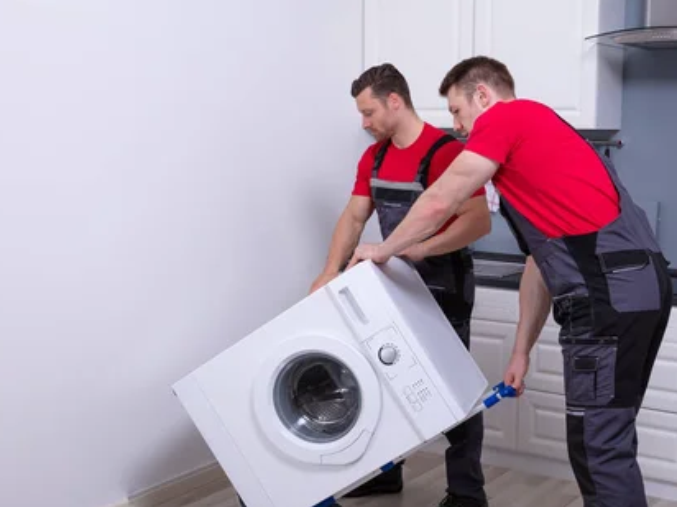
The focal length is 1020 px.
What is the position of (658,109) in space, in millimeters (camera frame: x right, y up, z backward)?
(1274, 577, -4026)

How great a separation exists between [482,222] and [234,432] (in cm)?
98

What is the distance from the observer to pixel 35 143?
3.14 m

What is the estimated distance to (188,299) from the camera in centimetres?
373

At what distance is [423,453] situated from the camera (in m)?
4.22

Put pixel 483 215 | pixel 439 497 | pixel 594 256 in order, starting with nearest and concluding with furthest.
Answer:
pixel 594 256 < pixel 483 215 < pixel 439 497

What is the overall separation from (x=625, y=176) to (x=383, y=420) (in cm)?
186

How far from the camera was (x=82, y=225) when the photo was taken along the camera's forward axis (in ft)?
10.9

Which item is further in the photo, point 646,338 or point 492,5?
point 492,5

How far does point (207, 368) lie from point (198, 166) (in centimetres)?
98

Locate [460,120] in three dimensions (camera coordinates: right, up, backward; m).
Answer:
(0.35, 0.38, -2.88)

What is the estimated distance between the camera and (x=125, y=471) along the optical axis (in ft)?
11.7

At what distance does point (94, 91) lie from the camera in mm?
3313

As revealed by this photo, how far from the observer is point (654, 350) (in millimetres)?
2667

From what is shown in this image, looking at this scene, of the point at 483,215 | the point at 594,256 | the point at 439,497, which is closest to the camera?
the point at 594,256

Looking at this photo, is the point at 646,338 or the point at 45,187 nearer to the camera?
the point at 646,338

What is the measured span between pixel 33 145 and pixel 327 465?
4.29 ft

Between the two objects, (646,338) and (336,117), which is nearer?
(646,338)

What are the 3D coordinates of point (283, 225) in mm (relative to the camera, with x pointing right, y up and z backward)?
(-220, 112, -4110)

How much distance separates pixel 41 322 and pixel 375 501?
4.36 ft

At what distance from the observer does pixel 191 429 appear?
12.6 feet

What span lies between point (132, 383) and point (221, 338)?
0.45 metres

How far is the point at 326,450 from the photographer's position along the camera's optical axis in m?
2.90
